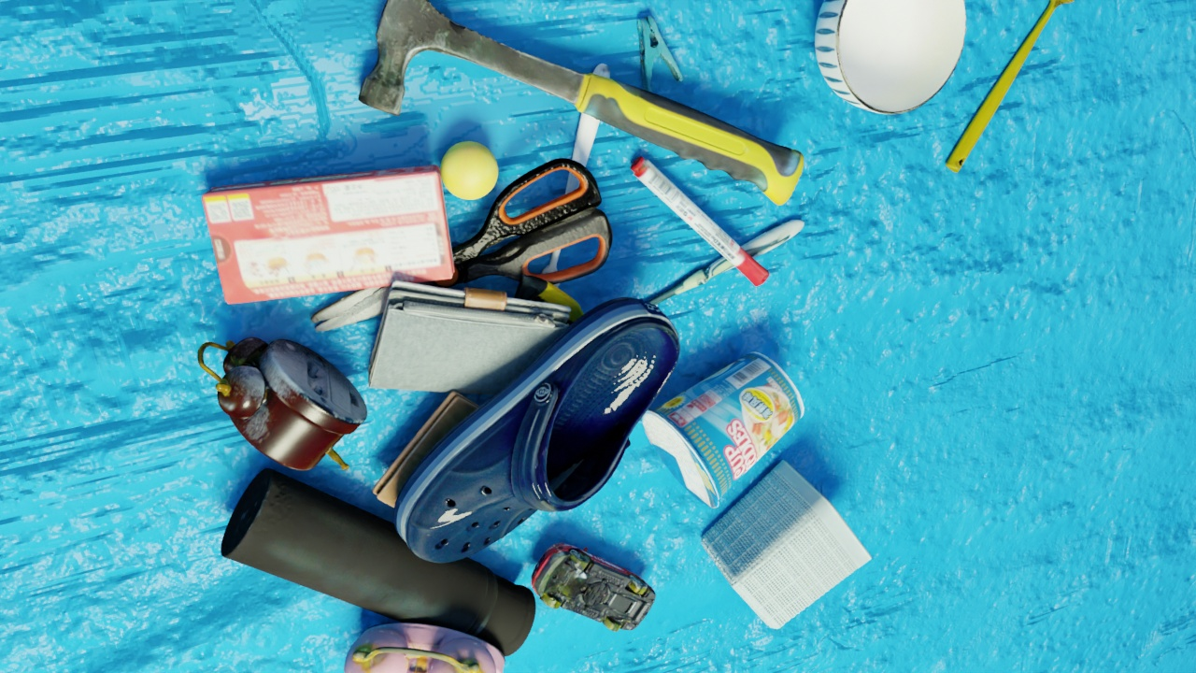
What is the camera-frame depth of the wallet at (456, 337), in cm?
62.6
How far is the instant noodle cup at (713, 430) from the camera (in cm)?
71.5
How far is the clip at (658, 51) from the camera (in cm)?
63.3
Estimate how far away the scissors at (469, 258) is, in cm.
61.5
